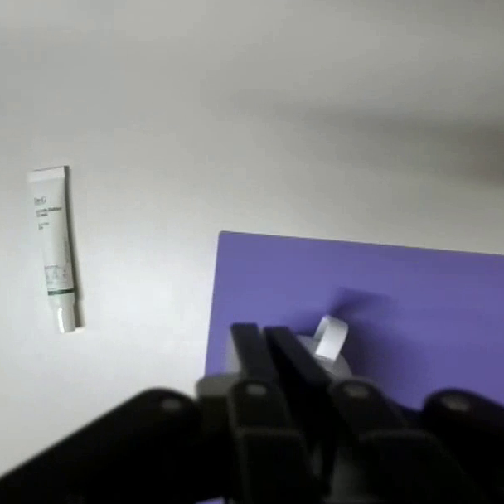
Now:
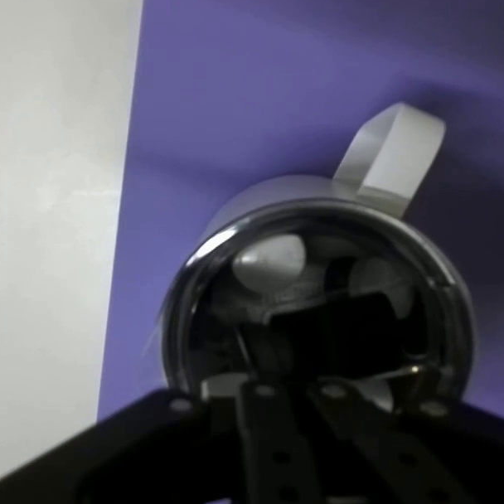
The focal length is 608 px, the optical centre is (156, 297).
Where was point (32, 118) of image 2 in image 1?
[161, 307]
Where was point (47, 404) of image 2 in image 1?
hidden
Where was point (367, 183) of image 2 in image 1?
[317, 353]
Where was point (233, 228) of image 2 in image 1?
hidden
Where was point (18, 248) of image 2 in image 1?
[153, 372]
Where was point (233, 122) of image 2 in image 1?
[263, 308]
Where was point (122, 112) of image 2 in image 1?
[207, 303]
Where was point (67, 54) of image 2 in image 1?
[178, 276]
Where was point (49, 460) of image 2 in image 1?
on the gripper
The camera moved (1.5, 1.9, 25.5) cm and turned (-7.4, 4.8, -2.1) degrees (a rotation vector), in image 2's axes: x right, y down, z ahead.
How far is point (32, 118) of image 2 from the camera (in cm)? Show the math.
In image 1: (161, 307)
Lens distortion: small
Corrected for the turn = (161, 307) rotated by (7.4, -4.8, 2.1) degrees = (111, 227)
Disparity in y = 227 - 118 = 109 px
Pixels from centre = 227 - 297 = -70 px
Depth = (focal length * move down - pixels from centre * move ahead) / disparity = (608 * 1.9 - (-70) * 25.5) / 109 = (1155.2 - (-1785)) / 109 = 2940.2 / 109 = 27.0 cm
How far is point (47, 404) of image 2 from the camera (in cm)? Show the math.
In image 1: hidden, so can't triangulate
Depth ~ 30.5 cm
